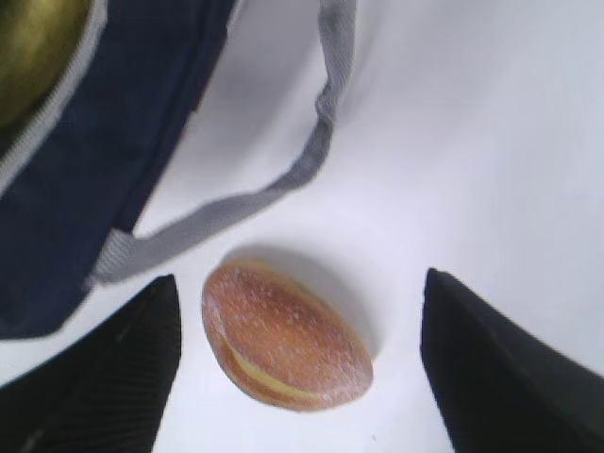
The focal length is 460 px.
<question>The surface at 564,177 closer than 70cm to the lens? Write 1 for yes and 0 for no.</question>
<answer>1</answer>
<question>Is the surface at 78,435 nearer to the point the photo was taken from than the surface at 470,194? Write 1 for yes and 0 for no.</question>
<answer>1</answer>
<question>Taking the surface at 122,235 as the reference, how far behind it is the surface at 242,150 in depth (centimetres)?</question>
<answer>16.8cm</answer>
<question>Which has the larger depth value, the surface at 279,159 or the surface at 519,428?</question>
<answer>the surface at 279,159</answer>
